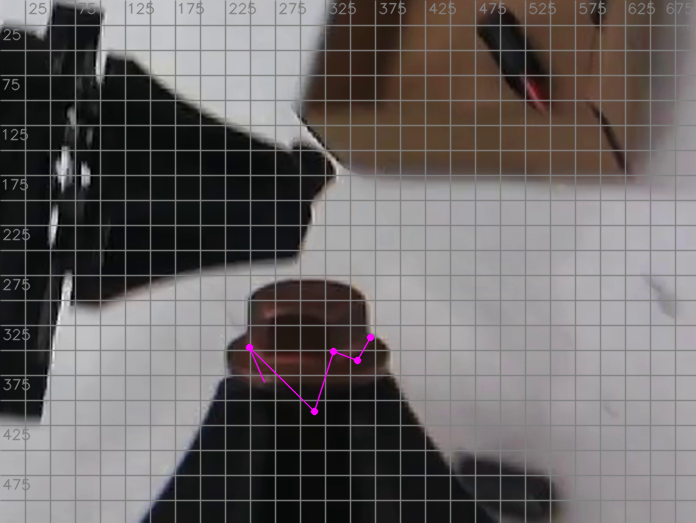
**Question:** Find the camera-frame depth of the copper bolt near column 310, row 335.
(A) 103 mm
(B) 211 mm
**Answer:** A

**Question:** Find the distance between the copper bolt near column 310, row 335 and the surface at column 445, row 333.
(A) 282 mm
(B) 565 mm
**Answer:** A

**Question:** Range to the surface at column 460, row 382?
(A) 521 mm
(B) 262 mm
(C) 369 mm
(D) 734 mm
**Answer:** C

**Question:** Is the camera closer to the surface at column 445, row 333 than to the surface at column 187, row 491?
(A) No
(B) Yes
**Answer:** A

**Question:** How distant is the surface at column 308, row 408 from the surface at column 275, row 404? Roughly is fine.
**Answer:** 4 mm

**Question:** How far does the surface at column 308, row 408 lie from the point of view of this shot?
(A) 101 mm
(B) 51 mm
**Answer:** A

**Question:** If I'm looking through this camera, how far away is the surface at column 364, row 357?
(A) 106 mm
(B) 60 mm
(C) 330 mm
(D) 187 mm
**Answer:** A

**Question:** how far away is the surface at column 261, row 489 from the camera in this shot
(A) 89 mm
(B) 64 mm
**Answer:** A

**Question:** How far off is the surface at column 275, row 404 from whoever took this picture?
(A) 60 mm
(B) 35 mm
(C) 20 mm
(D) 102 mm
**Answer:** D

